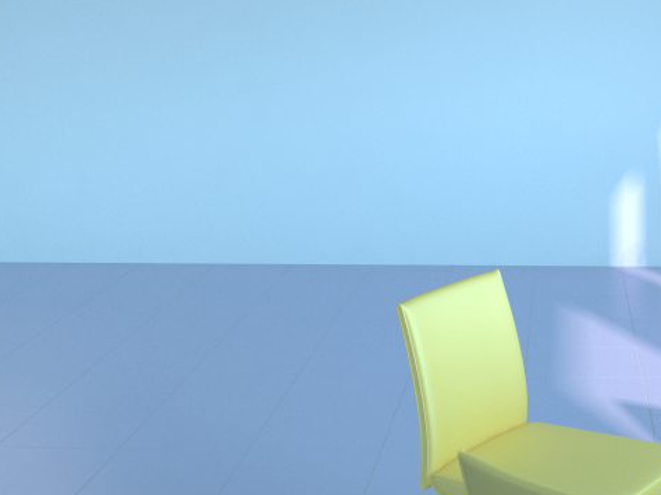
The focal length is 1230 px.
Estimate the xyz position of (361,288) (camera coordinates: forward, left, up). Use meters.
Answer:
(5.45, -0.14, -0.18)

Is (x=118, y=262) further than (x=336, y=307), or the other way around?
(x=118, y=262)

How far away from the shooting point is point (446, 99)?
5.66 m

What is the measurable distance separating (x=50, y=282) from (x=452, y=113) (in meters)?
2.05

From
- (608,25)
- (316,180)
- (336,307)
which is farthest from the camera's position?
(316,180)

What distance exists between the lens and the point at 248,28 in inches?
229

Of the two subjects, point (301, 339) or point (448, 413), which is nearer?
point (448, 413)

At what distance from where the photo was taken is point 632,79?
18.0 ft

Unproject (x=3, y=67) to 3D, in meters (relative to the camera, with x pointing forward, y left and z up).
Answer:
(6.14, 1.62, 0.90)

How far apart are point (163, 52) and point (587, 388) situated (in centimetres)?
289

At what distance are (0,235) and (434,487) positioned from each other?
4372 millimetres

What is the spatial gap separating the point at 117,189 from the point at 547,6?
2.27 metres

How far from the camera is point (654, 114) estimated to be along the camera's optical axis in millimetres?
5486

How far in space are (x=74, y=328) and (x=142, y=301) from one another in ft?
1.51

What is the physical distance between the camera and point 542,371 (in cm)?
419

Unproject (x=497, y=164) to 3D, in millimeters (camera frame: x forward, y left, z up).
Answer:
(5654, -769, 382)

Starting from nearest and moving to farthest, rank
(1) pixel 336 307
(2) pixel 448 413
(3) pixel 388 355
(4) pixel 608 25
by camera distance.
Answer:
(2) pixel 448 413 < (3) pixel 388 355 < (1) pixel 336 307 < (4) pixel 608 25

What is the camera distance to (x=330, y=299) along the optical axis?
5.28m

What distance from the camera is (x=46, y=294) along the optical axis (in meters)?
5.64

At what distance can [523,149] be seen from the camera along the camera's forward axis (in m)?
5.61

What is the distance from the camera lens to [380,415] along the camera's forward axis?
3.85 m

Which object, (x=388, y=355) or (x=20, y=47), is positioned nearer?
(x=388, y=355)

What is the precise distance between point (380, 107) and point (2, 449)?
2.65 meters
